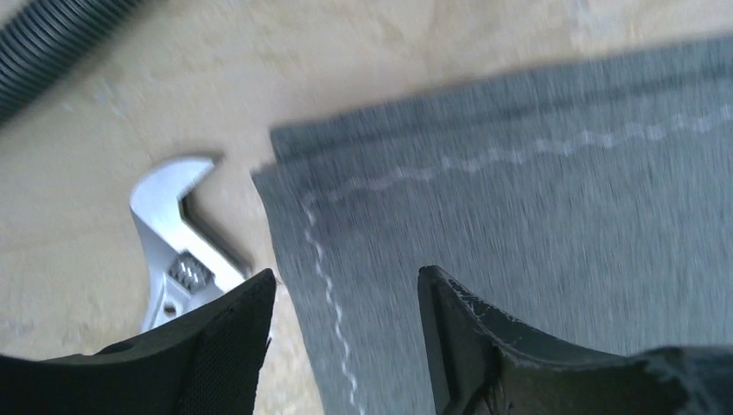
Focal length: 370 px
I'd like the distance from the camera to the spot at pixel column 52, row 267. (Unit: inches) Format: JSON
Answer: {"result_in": 7.7}
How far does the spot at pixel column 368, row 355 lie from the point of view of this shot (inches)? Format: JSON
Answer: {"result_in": 8.4}
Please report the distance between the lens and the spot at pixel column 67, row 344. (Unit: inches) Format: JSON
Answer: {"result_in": 8.2}
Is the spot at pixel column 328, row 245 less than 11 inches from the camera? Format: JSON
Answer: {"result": true}
